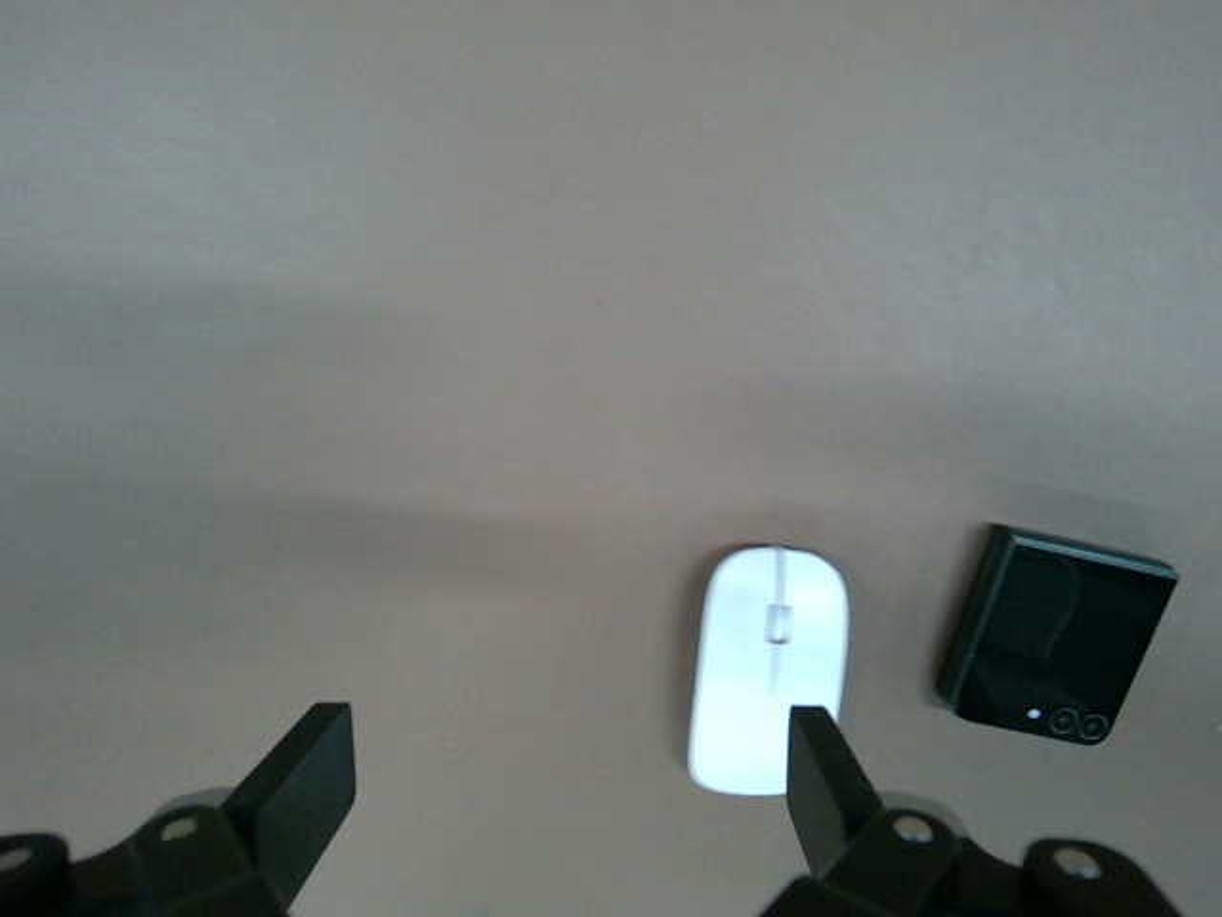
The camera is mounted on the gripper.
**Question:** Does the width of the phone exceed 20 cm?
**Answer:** No

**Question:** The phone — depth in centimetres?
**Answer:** 30.0

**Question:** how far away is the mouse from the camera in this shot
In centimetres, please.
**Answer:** 28.8

